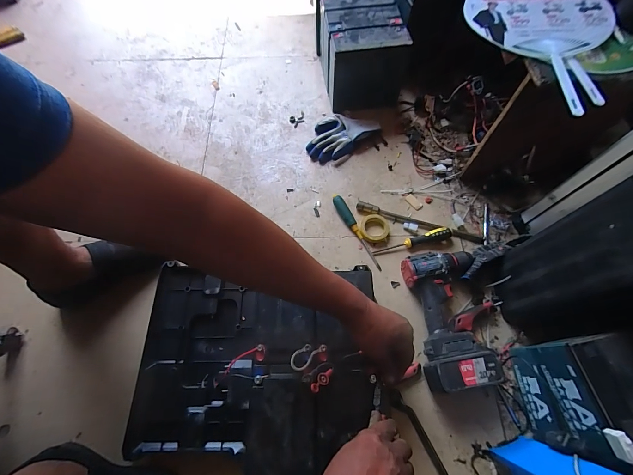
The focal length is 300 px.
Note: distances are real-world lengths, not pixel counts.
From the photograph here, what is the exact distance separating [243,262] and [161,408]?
0.369m

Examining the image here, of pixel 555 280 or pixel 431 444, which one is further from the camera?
pixel 431 444

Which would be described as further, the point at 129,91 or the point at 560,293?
the point at 129,91

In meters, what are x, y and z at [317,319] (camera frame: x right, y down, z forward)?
(0.002, 0.137, 0.491)

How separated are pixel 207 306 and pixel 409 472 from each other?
1.404 feet

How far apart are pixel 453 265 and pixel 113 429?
2.285 ft

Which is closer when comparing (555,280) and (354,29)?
(555,280)

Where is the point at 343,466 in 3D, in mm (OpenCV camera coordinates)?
(30, 250, 323)

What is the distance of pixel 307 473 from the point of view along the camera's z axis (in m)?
0.406

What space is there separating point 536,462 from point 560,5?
711 millimetres

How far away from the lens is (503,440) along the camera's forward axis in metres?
0.500

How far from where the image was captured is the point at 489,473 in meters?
0.484

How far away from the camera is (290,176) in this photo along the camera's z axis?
0.726 m

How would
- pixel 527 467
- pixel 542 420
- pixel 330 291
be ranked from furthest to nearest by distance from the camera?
pixel 542 420
pixel 527 467
pixel 330 291

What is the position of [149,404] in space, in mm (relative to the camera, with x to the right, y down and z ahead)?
(-289, 289, 510)

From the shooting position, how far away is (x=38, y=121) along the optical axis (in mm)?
184

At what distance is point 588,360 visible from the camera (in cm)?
37.1

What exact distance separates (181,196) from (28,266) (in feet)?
1.280

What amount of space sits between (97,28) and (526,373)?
1.459 meters

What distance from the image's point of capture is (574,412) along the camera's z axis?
401mm

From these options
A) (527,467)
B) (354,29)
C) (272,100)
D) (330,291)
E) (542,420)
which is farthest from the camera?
(272,100)

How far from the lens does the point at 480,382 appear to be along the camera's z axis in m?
0.472

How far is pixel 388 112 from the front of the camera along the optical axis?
78.7cm
